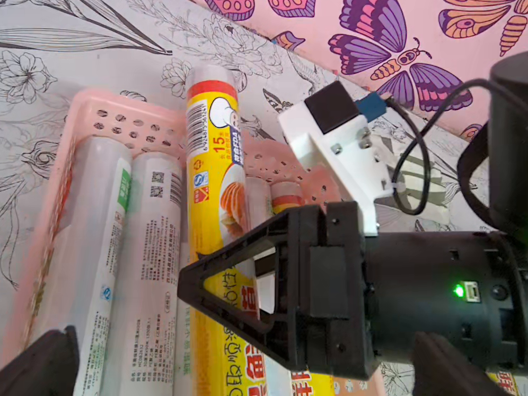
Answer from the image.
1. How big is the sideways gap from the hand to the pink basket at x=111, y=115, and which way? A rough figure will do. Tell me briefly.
It comes to 110 millimeters to the left.
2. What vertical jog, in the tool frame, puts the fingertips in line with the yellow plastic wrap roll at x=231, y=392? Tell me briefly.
You'd move 102 millimeters down.
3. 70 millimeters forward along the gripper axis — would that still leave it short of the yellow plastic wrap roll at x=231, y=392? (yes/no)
no
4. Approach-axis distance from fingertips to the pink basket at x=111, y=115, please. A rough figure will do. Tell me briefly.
Still 211 millimeters.
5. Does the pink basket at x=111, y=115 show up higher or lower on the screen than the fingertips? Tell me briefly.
In the image, the pink basket at x=111, y=115 appears higher than the fingertips.
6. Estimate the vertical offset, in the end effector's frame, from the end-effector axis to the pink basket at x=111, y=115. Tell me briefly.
Move 20 millimeters down.
